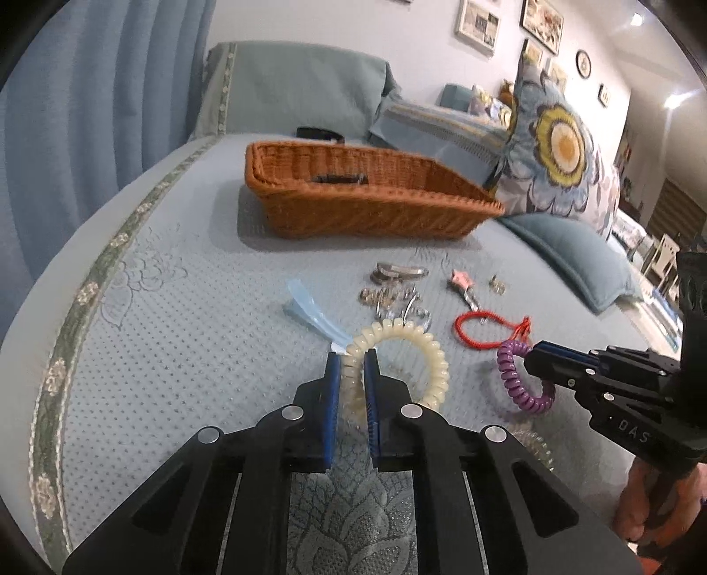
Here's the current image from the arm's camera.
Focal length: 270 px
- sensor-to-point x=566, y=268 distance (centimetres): 36.9
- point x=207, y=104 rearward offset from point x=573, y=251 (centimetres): 41.0
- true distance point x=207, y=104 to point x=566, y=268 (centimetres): 125.6
